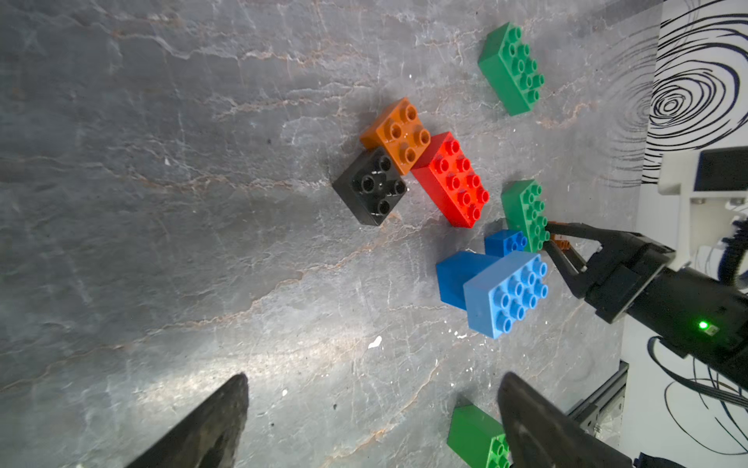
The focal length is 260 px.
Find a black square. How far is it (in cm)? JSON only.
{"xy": [370, 186], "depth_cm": 14.7}
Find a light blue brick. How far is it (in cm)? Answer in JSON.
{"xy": [505, 289], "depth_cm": 16.6}
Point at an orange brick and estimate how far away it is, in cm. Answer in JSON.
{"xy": [398, 132], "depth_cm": 15.4}
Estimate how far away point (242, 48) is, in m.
0.125
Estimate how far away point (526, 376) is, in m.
0.318
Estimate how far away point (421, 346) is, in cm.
21.2
